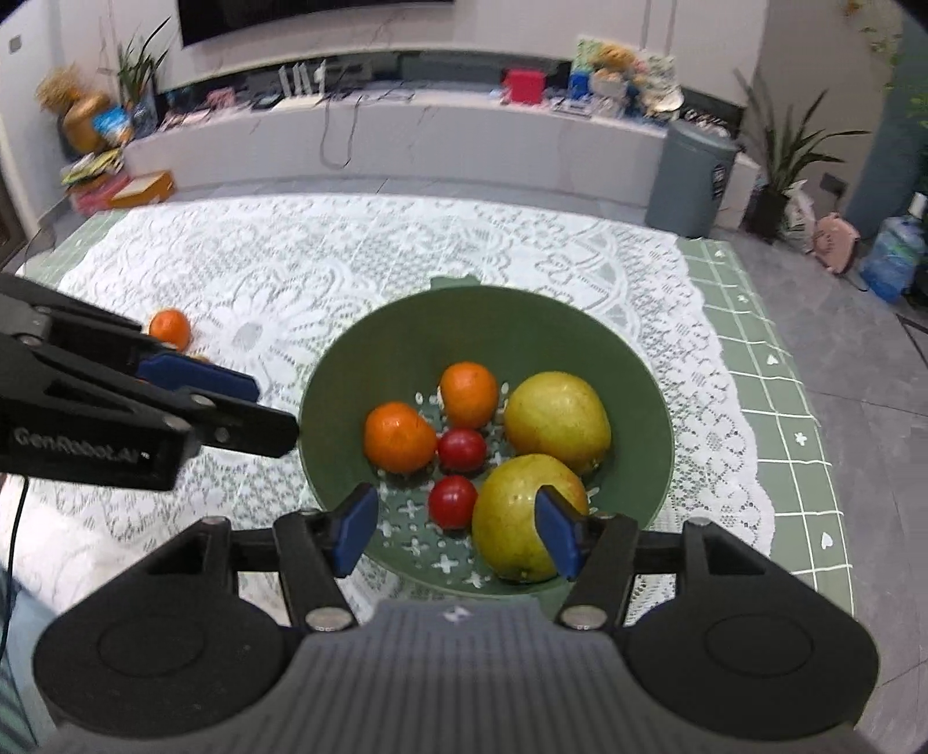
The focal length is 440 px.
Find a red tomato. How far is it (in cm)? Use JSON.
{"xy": [452, 501], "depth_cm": 24.3}
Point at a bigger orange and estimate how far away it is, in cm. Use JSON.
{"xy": [401, 443], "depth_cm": 25.4}
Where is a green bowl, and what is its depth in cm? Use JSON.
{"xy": [398, 352], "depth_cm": 28.5}
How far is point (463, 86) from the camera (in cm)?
144.6
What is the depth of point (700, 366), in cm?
35.5
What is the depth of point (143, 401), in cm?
9.9
